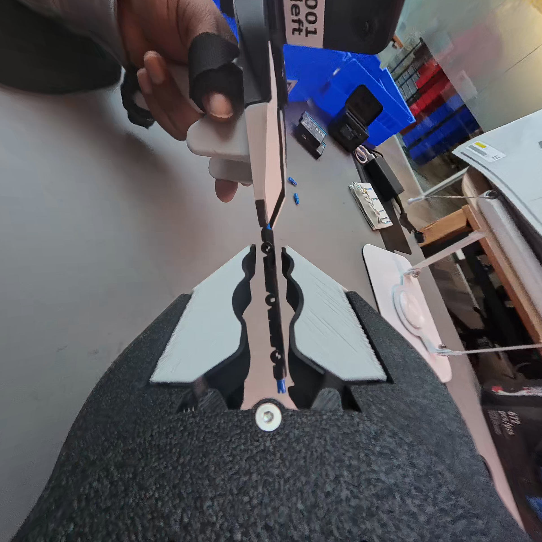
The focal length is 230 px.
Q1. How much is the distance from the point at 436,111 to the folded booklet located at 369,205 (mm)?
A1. 5135 millimetres.

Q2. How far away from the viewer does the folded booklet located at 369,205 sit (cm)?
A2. 42.9 centimetres.

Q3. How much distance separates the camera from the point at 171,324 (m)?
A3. 0.080 metres.

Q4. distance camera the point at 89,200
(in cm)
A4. 17.0 centimetres.

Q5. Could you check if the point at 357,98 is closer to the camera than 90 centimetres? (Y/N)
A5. Y.

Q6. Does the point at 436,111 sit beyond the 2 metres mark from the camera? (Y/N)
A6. Y.

